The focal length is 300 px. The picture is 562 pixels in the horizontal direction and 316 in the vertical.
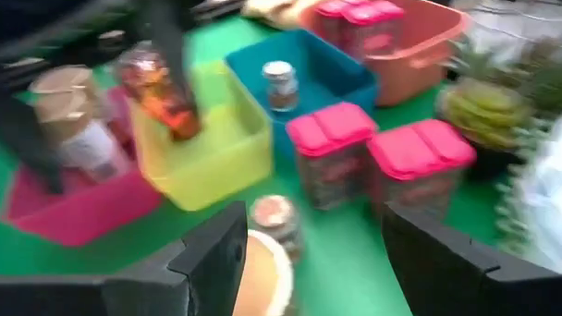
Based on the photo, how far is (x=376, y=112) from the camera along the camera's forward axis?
372 millimetres

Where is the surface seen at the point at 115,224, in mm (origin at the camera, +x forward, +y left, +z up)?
(308, 169, -68)

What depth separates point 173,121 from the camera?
36.4cm

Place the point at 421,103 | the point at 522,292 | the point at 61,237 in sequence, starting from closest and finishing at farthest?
the point at 522,292, the point at 61,237, the point at 421,103

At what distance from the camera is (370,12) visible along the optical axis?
14.34 inches

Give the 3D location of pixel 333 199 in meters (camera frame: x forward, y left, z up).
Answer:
(0.278, -0.049, -0.038)

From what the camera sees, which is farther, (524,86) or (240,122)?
(240,122)

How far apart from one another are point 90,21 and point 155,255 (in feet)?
0.506

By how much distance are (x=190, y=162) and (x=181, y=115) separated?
0.058 m

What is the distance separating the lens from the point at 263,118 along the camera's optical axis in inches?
11.92

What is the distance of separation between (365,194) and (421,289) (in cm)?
21.8

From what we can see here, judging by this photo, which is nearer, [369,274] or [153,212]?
[369,274]

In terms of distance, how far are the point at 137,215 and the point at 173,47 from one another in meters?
0.213

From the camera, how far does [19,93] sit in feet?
1.870

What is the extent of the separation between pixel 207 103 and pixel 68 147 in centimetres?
17.4

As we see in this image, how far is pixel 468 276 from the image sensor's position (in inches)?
2.40

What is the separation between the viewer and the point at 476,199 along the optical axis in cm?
27.0

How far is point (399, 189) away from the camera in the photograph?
216mm

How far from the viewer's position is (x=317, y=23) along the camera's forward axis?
1.400ft

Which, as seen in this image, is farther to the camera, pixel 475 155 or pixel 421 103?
pixel 421 103

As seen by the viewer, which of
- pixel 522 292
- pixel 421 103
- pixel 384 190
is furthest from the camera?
pixel 421 103

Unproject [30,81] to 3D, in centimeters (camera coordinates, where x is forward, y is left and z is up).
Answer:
(57.7, 47.5, 14.4)

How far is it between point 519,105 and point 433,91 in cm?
15.0
